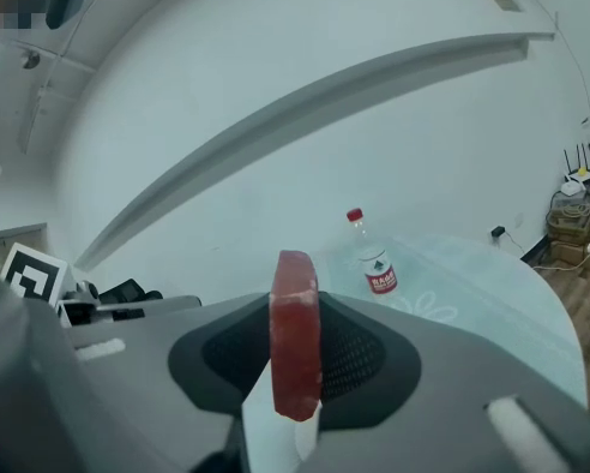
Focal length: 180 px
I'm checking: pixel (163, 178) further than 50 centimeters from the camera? Yep
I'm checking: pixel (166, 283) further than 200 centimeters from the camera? Nope
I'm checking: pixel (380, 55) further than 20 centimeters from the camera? Yep
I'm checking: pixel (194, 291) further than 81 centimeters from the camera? Yep
